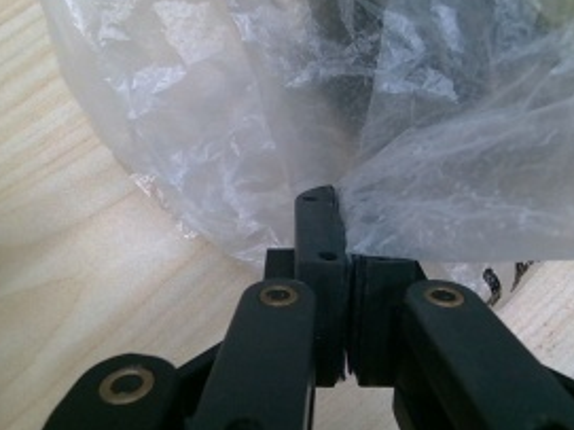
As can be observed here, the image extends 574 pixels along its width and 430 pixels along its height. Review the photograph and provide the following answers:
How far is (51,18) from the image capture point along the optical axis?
0.141 meters

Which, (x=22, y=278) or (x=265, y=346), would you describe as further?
(x=22, y=278)

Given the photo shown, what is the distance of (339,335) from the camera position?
0.084 m

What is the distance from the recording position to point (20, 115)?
0.136 m

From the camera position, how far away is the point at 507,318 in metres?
0.121

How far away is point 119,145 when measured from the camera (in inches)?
4.94

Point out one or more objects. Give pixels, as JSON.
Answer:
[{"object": "plastic bag", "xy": [490, 164]}]

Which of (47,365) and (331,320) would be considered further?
(47,365)

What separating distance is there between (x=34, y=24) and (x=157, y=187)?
0.071m

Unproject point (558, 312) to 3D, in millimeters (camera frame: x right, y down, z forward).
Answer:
(74, 27, 122)

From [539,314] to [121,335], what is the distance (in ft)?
0.369

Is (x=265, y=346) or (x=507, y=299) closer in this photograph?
(x=265, y=346)

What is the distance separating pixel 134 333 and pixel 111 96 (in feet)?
0.205

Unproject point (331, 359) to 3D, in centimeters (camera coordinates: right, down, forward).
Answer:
(0.8, 2.7, 8.4)

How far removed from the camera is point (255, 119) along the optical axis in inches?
4.79

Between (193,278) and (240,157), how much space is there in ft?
0.115

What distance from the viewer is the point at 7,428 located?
0.116 m

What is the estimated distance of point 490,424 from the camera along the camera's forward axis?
0.049 m
